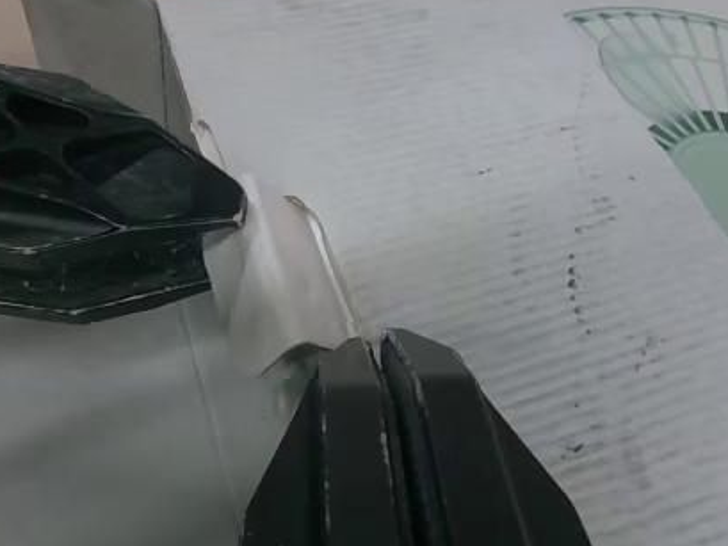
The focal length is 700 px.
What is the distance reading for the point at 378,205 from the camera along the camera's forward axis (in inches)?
4.68

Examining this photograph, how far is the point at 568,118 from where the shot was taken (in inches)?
5.43

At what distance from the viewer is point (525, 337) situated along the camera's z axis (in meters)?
0.11

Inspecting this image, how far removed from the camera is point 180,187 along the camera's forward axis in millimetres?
104

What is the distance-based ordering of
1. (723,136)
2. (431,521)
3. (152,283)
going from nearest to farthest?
(431,521) → (152,283) → (723,136)

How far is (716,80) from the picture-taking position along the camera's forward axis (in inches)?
6.10

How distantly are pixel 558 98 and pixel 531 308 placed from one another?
0.05 meters

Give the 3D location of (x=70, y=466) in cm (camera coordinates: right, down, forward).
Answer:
(-7.0, 4.6, 16.1)

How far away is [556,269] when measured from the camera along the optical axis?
0.380 ft

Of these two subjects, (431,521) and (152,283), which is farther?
(152,283)

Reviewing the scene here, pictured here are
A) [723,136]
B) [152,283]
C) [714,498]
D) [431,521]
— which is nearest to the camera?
[431,521]

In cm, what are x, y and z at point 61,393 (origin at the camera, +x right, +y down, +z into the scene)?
(-7.7, 3.1, 17.1)

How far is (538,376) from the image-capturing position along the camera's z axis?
0.10m

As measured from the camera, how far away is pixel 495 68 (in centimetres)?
14.5

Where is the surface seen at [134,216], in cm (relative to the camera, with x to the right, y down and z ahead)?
(-3.3, -0.8, 9.8)

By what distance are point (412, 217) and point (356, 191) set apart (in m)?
0.01

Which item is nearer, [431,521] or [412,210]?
[431,521]

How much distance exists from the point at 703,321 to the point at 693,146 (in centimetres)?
4.4

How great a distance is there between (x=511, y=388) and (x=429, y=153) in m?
0.05

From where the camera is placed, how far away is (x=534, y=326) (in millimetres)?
108

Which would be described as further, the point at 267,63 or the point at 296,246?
the point at 267,63

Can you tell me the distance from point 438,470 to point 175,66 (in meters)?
0.10

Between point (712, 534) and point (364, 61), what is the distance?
0.10 m
